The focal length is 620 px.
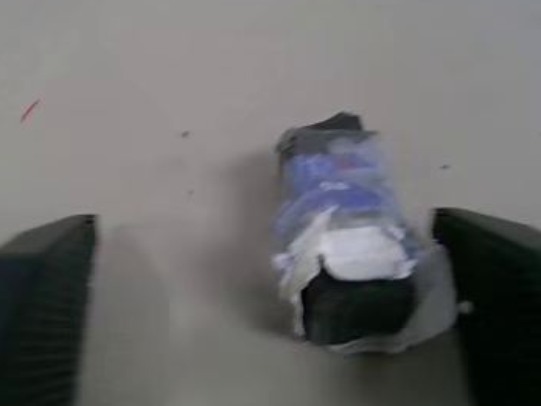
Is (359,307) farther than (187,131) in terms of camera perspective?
No

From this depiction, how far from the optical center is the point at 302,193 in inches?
3.83

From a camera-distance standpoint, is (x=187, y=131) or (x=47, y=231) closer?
(x=47, y=231)

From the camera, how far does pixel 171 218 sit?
113mm

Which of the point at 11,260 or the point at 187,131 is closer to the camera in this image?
the point at 11,260

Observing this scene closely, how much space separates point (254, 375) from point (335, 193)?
0.030 metres

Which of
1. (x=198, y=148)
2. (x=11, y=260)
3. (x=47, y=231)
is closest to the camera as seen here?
(x=11, y=260)

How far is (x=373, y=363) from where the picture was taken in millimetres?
93

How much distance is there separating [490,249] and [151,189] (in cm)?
6.3

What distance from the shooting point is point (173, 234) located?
110 mm

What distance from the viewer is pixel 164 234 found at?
0.110 metres

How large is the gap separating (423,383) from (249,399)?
0.025 metres

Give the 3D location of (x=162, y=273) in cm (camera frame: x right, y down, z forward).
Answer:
(-1.8, 1.2, 10.3)

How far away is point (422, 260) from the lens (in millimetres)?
96

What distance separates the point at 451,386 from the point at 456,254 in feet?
0.063

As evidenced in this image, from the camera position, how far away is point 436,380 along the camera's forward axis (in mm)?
91

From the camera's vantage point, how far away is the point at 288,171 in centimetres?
10.4

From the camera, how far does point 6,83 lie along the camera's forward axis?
146 mm

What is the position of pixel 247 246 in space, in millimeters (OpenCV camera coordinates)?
(-4, 8, 108)

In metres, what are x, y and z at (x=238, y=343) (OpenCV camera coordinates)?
(-0.005, 0.022, 0.094)

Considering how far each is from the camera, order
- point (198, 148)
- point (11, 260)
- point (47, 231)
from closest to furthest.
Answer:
point (11, 260), point (47, 231), point (198, 148)

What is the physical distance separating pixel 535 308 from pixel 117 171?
80mm
